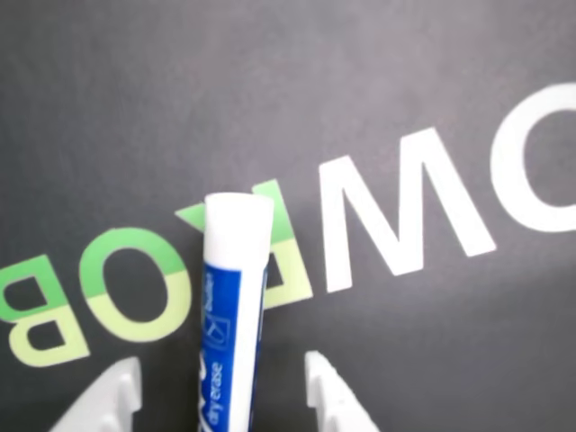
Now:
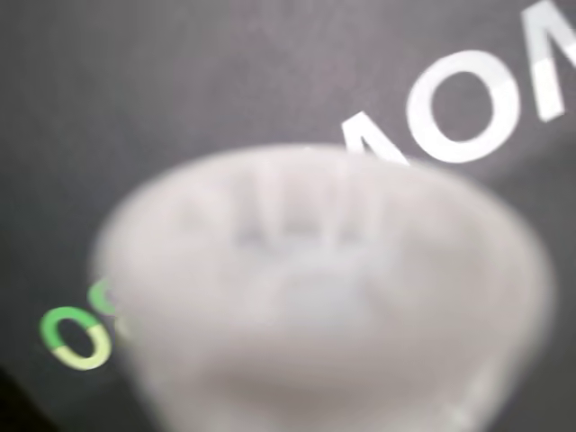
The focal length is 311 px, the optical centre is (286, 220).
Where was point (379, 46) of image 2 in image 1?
[484, 46]
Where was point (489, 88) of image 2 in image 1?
out of view
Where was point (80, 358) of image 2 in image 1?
out of view
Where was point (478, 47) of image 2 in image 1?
out of view
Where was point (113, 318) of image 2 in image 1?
[13, 323]
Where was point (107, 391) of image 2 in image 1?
out of view
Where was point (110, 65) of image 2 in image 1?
out of view
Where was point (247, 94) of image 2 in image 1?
[283, 63]
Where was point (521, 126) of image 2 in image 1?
out of view
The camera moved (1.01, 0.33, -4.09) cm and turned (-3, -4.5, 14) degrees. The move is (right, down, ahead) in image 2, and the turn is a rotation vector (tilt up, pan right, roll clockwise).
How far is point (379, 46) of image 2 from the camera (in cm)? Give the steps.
In image 1: (484, 46)
Lens distortion: small
Corrected for the turn = (484, 46) rotated by (3, 4.5, -14) degrees = (473, -36)
Shift in x = 473 - 379 = 94 px
Pixels from centre = 473 - 286 = 187 px
Depth = (focal length * move right - pixels from centre * move ahead) / shift = (311 * 1.01 - 187 * (-4.09)) / 94 = (314.11 - (-764.83)) / 94 = 1078.94 / 94 = 11.5 cm
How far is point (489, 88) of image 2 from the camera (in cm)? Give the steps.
In image 1: out of view, so can't triangulate
Estimated depth ~ 11.5 cm
